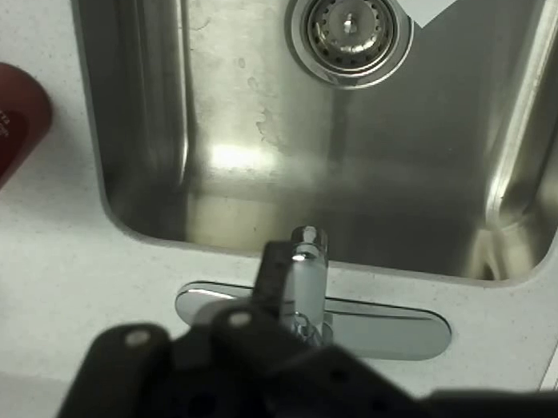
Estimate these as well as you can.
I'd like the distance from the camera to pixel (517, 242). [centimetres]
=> approximately 54.7 cm
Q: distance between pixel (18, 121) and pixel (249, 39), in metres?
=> approximately 0.232 m
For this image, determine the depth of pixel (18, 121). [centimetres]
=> approximately 42.2 cm
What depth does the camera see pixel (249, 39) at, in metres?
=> approximately 0.565 m
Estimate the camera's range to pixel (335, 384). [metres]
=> approximately 0.091 m
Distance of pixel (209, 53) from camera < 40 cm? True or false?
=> false
